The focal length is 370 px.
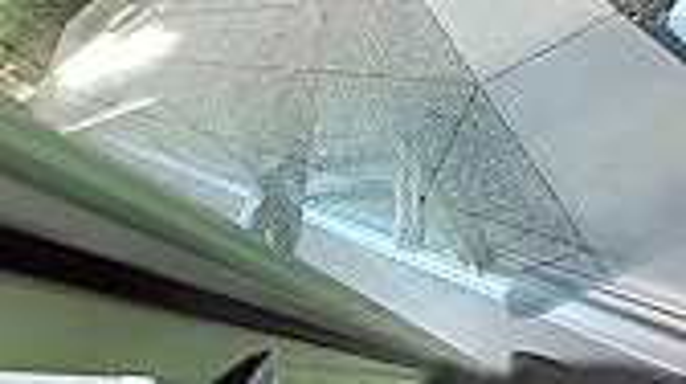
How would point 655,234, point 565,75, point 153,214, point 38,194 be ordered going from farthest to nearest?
point 565,75, point 655,234, point 153,214, point 38,194

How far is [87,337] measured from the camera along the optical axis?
14.3cm

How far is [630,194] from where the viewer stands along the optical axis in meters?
0.931

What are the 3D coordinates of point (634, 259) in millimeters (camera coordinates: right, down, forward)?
(720, 164, 901)

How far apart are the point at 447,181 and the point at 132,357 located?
3.437 ft

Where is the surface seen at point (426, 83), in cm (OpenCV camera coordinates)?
(28.7, -36.6, 123.8)

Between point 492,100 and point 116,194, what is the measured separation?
3.955ft

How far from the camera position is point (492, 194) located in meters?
1.069

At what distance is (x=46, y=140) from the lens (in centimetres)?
15.0

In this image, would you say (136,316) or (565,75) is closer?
(136,316)

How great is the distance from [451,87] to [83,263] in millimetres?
1231

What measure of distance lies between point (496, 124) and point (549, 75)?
0.226 m

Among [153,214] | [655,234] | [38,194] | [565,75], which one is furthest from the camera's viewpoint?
[565,75]

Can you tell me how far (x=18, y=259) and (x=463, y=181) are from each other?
1089mm

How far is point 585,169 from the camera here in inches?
39.54

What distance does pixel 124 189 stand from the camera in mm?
171

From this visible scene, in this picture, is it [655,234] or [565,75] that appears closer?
[655,234]

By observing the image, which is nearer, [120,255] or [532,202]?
[120,255]

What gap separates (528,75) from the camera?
3.841 ft

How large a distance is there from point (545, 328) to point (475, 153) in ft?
1.718

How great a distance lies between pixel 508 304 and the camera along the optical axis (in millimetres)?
1067

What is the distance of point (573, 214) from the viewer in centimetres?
98.3

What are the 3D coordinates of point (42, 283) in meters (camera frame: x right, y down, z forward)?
(-0.104, 0.032, 0.128)
